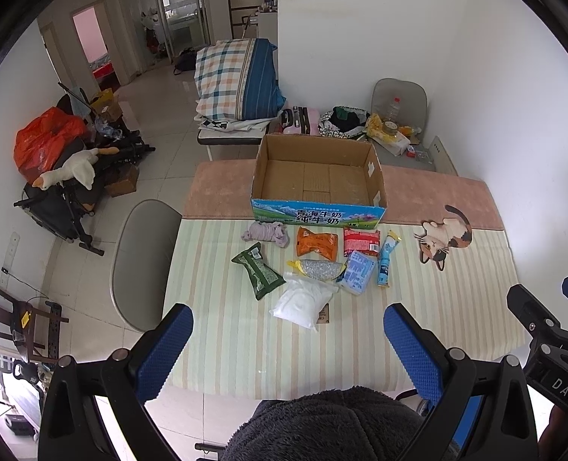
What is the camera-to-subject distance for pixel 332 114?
1288mm

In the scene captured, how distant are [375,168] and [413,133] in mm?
940

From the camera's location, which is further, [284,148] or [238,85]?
[238,85]

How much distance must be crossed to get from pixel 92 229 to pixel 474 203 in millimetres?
2501

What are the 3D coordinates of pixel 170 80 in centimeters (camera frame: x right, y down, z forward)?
(-172.3, -227.7, 265.8)

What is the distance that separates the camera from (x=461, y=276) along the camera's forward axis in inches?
21.44

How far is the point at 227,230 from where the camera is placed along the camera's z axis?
62.4 cm

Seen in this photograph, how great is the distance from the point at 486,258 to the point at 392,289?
0.42 metres

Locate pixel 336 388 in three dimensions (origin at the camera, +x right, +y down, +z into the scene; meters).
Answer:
(0.119, 0.362, 0.429)

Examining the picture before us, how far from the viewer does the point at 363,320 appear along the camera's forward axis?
1.659ft

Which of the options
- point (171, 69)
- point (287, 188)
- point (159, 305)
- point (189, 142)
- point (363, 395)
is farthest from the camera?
point (171, 69)

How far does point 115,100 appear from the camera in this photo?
4.672ft

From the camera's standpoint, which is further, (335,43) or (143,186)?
(143,186)

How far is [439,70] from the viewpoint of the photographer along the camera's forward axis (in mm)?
892

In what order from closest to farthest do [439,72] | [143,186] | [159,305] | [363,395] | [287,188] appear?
[363,395] → [159,305] → [287,188] → [439,72] → [143,186]

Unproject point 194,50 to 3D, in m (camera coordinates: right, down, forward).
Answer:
(-1.546, -3.083, 2.832)

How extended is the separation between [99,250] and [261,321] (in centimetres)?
159.8

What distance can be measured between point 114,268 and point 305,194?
551 mm

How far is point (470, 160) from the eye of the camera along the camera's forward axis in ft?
2.72

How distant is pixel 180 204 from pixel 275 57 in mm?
1194

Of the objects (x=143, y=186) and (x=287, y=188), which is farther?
(x=143, y=186)

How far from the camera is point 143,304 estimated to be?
1.596 ft

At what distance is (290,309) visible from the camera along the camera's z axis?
1.570ft
